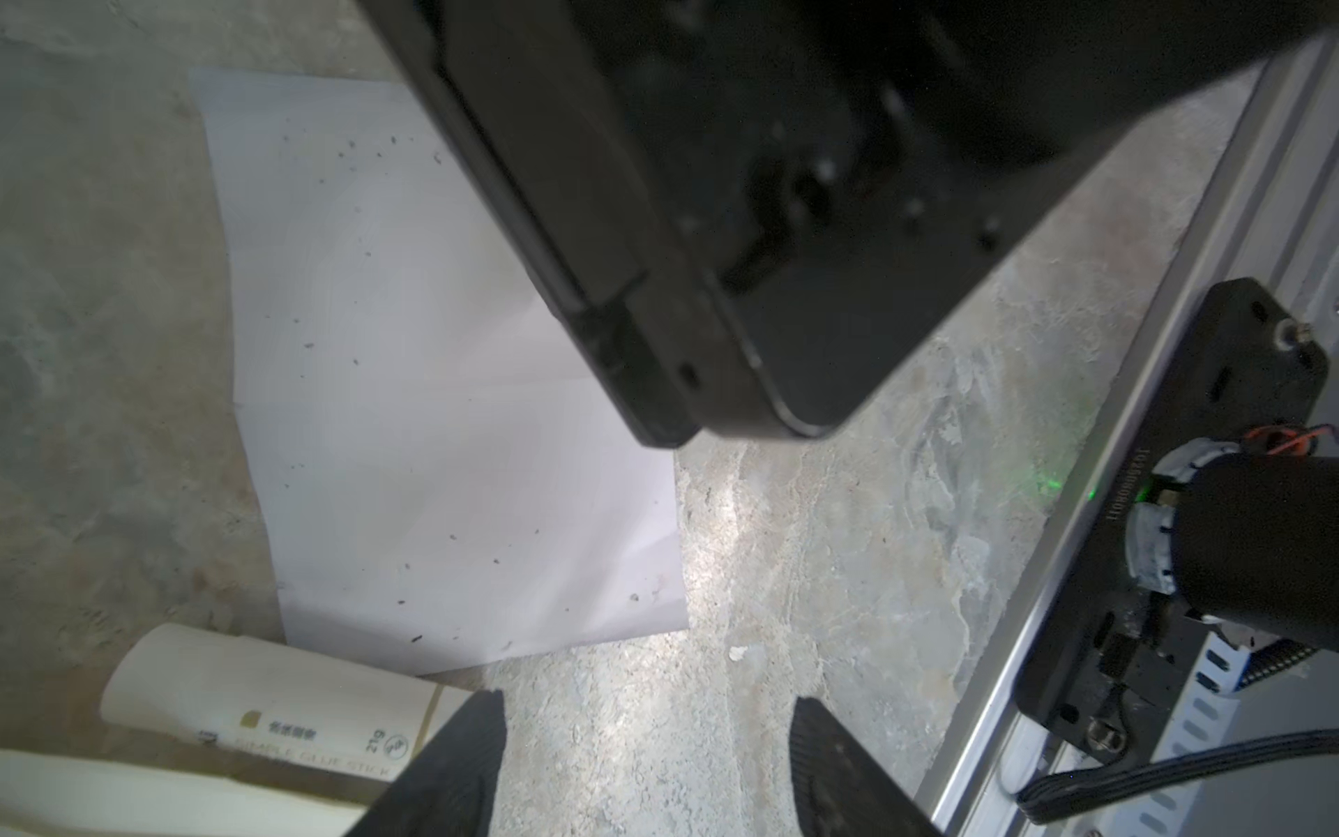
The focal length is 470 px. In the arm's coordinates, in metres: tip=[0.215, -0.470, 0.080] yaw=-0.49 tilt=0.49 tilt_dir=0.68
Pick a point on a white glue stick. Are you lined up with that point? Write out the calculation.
White glue stick: pixel (269, 695)
Where the gripper would land: (599, 599)
Offset right in the image: about -0.092 m
Offset up in the image: about -0.013 m
Image right, in the arm's axes = (cos(yaw), sin(yaw)) = (cos(-0.49), sin(-0.49)) = (0.882, -0.471)
Image up, in the arm's axes = (-sin(yaw), cos(yaw)) = (0.471, 0.882)
Move = offset right * image right + offset up * image up = -0.092 * (0.882, -0.471) + (-0.013) * (0.471, 0.882) = (-0.087, 0.032) m
New position = tip + move = (0.215, -0.470) + (-0.087, 0.032) = (0.128, -0.438) m
Distance to move = sqrt((-0.087)^2 + 0.032^2) = 0.093 m
Lined up (within 0.02 m)? 0.093 >= 0.02, so no
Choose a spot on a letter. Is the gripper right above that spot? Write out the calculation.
Letter: pixel (449, 435)
Where the gripper would land: (599, 599)
Offset right in the image: about -0.049 m
Offset up in the image: about 0.053 m
Image right, in the arm's axes = (cos(yaw), sin(yaw)) = (cos(-0.49), sin(-0.49)) = (0.882, -0.471)
Image up, in the arm's axes = (-sin(yaw), cos(yaw)) = (0.471, 0.882)
Move = offset right * image right + offset up * image up = -0.049 * (0.882, -0.471) + 0.053 * (0.471, 0.882) = (-0.018, 0.070) m
New position = tip + move = (0.215, -0.470) + (-0.018, 0.070) = (0.197, -0.400) m
Distance to move = sqrt((-0.018)^2 + 0.070^2) = 0.072 m
Lined up (within 0.02 m)? 0.072 >= 0.02, so no
